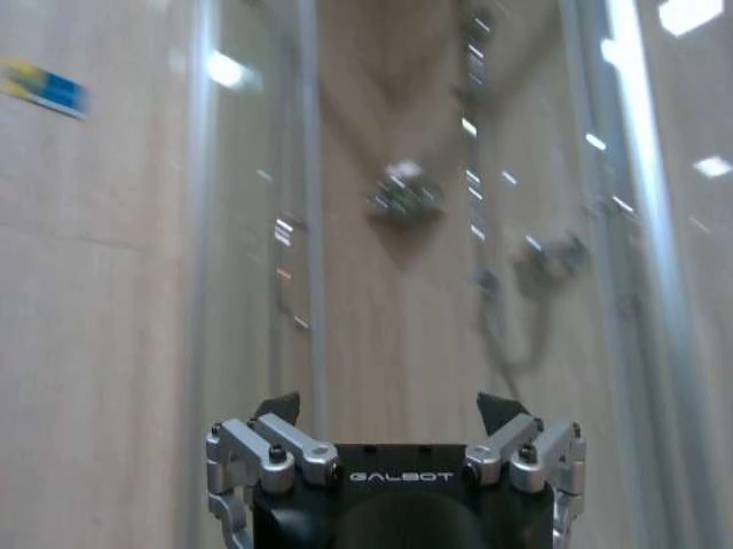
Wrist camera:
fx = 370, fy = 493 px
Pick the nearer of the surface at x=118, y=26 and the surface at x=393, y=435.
The surface at x=118, y=26.
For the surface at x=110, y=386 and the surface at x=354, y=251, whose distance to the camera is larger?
The surface at x=354, y=251.
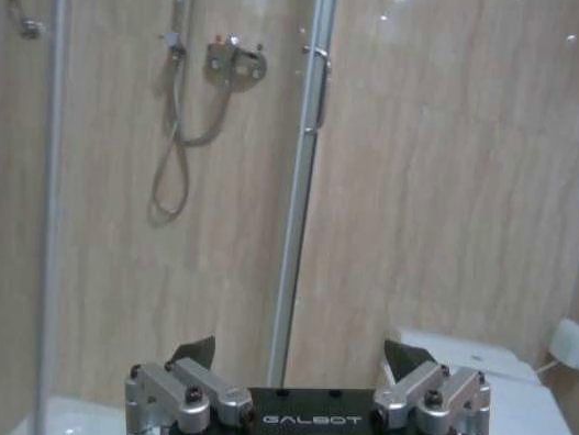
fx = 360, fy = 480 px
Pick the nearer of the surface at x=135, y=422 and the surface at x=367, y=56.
The surface at x=135, y=422.
